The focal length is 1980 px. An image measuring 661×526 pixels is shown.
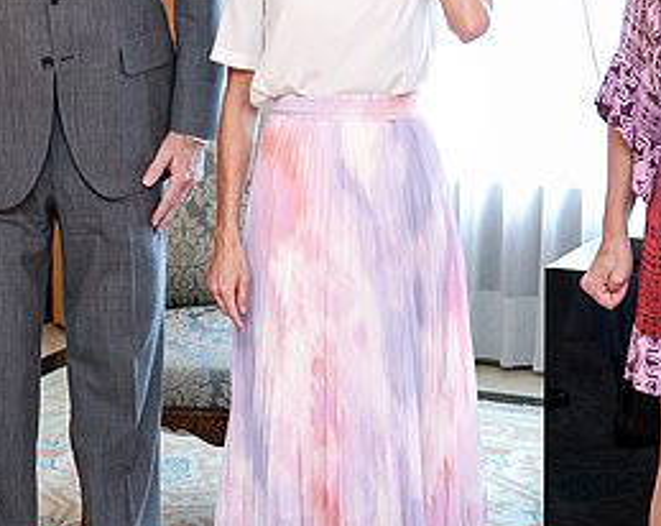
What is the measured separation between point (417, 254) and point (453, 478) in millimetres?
369

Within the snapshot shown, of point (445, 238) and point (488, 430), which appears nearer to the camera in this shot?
point (445, 238)

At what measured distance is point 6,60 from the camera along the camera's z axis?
311 centimetres

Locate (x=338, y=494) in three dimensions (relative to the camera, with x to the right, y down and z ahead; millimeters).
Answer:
(12, 366, 3180)

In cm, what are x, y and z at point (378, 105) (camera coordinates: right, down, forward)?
(8, -25, 315)

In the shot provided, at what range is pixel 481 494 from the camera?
3272 mm

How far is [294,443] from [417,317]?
28 cm

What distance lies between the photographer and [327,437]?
317 cm

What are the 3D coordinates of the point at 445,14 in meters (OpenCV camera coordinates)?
(0.18, -0.39, 3.10)

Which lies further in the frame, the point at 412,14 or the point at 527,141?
the point at 527,141

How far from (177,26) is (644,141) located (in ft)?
2.56

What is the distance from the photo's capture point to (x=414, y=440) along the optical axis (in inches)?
126

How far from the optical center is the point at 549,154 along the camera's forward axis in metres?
5.40

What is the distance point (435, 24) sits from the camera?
3.19 metres

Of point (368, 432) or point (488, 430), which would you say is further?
point (488, 430)

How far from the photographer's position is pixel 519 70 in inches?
211

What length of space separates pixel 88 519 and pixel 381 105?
86 cm

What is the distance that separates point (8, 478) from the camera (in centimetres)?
325

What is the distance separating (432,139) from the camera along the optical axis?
3.22 metres

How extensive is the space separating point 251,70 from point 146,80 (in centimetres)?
17

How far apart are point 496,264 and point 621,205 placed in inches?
99.8
